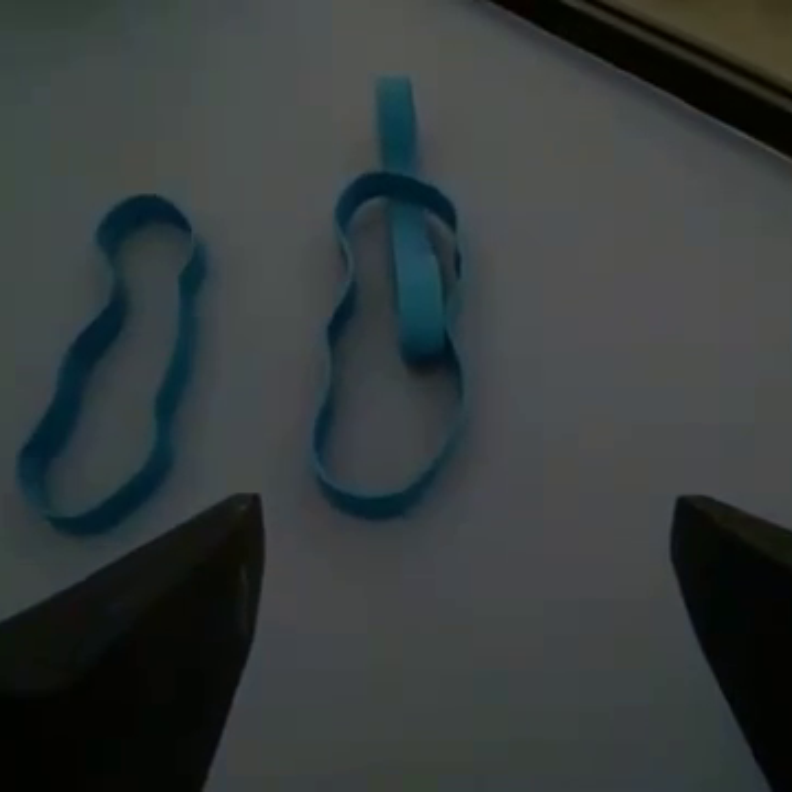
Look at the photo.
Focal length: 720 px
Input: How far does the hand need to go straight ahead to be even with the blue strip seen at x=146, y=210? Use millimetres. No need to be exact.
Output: about 228 millimeters
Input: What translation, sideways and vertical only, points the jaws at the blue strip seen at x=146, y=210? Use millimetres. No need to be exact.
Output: left 126 millimeters / up 23 millimeters
